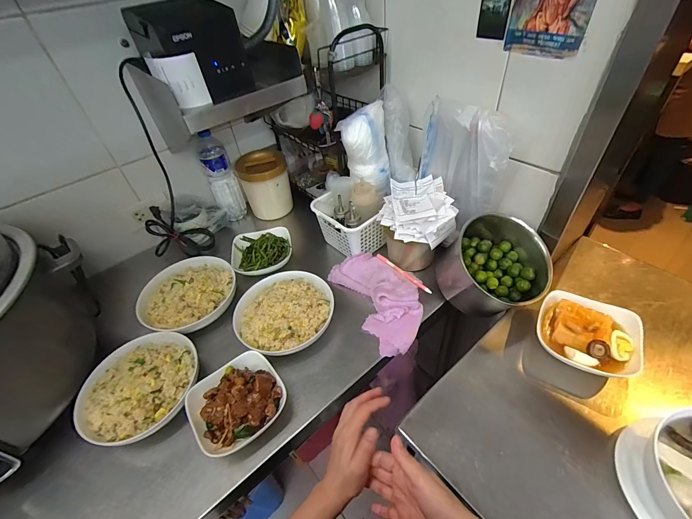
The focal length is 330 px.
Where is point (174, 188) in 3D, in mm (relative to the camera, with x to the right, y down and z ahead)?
(-434, -180, 826)

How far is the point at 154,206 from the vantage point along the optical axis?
2.812 ft

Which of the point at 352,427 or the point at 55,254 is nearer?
the point at 352,427

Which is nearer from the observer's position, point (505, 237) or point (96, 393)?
point (96, 393)

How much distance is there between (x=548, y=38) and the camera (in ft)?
1.664

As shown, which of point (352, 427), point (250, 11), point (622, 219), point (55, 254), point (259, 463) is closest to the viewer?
point (352, 427)

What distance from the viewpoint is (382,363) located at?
24.57 inches

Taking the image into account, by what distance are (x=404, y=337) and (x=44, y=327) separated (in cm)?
61.7

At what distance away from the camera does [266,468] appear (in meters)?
0.513

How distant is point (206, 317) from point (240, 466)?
11.69 inches

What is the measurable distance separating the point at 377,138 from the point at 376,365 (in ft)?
1.569

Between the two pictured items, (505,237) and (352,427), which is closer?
(352,427)

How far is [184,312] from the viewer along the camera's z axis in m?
0.687

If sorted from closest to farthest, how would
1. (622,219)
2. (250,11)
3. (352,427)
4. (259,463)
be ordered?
(352,427) → (259,463) → (250,11) → (622,219)

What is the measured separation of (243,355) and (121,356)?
230 mm

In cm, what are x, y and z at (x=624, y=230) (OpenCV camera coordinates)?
(183.0, -18.9, 214.0)

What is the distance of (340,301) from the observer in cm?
75.8

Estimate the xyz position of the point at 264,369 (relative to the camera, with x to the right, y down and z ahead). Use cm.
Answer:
(-14.8, 19.9, 59.1)

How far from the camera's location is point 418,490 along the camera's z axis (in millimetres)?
350

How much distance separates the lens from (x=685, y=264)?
73.95 inches

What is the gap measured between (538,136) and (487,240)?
0.225m

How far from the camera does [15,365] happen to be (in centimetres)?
47.7

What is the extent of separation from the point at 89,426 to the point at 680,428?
85.6cm
